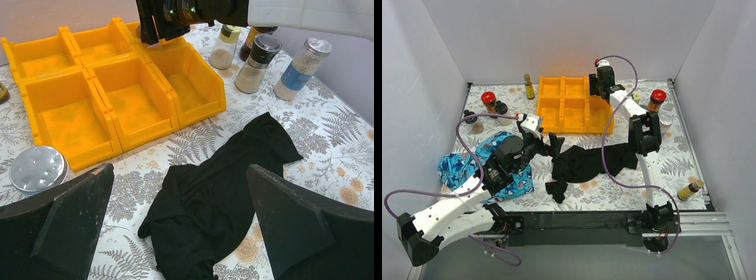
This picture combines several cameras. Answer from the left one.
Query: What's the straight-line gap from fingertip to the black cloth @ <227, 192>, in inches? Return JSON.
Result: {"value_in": 11.4}
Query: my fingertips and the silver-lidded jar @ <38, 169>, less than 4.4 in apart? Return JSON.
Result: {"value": false}
